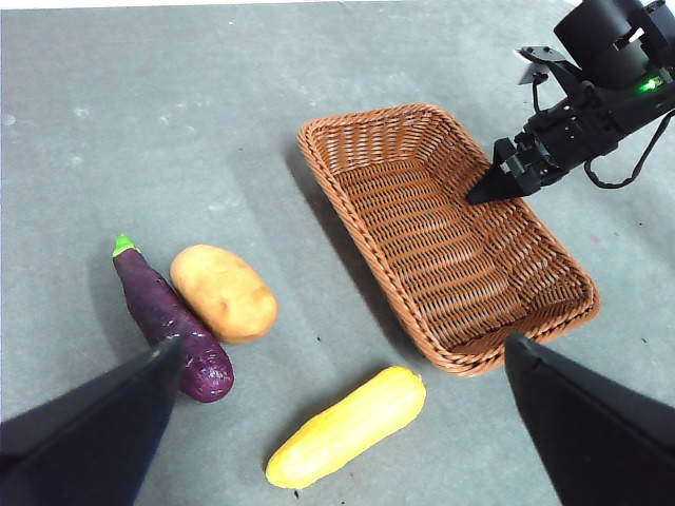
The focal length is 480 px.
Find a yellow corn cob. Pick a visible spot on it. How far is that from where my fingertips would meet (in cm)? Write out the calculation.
Where the fingertips would meet: at (345, 350), depth ≈ 13.3 cm
Yellow corn cob: at (385, 403), depth ≈ 35.4 cm
Forward = object depth - fingertip depth = 35.4 - 13.3 = 22.1 cm
Right of the fingertips ≈ 3.0 cm
Down from the fingertips ≈ 8.3 cm
Straight-line distance = sqrt(forward^2 + right^2 + down^2) = sqrt(22.1^2 + 3.0^2 + 8.3^2) = 23.8 cm
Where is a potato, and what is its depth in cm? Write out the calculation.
Location: (222, 287)
Edges: (187, 247), (262, 335)
Apparent size = sqrt((262 - 187)^2 + (335 - 247)^2) = 116 px
Real size ≈ 9.2 cm
Distance = focal length * real size / apparent size = 480 * 9.2 / 116 = 38.1 cm
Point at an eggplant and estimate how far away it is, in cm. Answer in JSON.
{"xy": [162, 316], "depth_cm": 35.9}
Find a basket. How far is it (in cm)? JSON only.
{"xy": [469, 274], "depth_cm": 49.1}
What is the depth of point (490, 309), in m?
0.470
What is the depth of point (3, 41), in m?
0.552
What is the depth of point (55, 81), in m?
0.533
